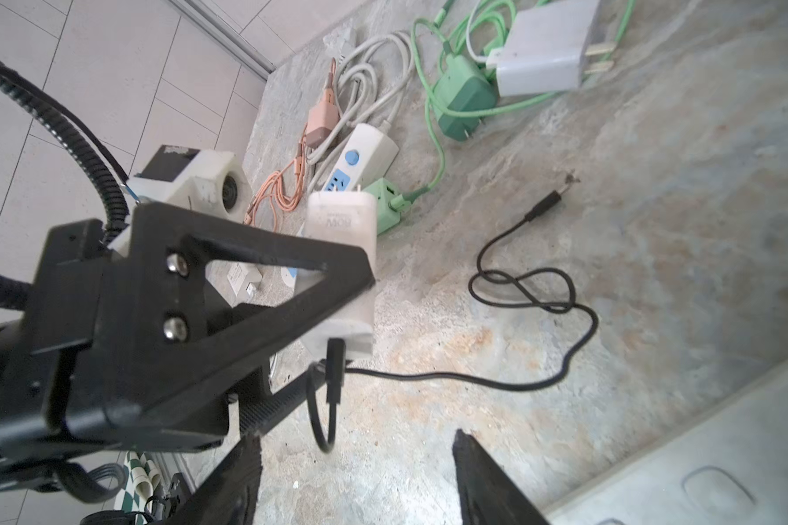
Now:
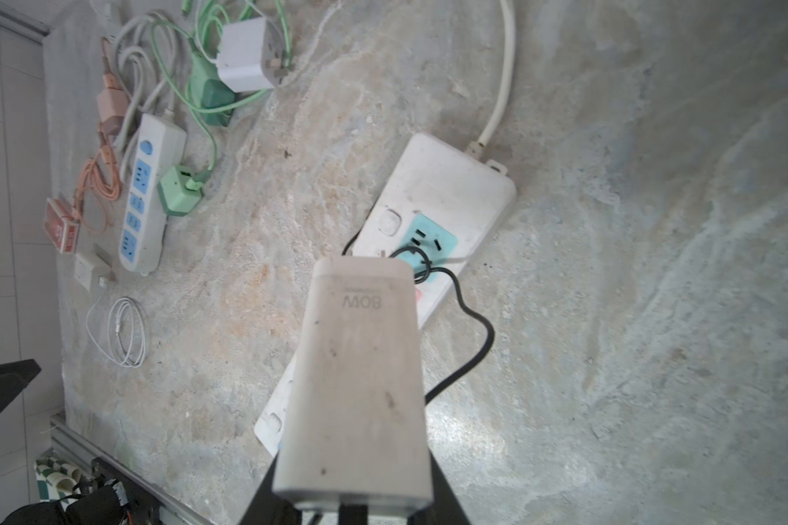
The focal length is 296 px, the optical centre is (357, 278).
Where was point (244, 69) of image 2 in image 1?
[547, 57]
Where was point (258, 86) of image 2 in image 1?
[547, 87]
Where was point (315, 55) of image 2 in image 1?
[670, 43]
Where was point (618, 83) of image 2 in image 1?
out of view
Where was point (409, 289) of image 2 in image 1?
moved
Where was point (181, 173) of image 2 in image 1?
[386, 188]
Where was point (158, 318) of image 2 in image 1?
[297, 346]
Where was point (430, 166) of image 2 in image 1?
out of view
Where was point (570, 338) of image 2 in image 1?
out of view
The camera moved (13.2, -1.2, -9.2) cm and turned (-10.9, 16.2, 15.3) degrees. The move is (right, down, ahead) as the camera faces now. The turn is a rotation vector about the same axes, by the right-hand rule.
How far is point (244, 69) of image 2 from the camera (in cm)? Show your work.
Match in image 1: (547, 57)
Lens distortion: small, but non-square pixels can throw off triangulation
Estimated depth ≈ 28.0 cm
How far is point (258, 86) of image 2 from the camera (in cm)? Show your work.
Match in image 1: (547, 87)
Lens distortion: small, but non-square pixels can throw off triangulation
Estimated depth ≈ 29.9 cm
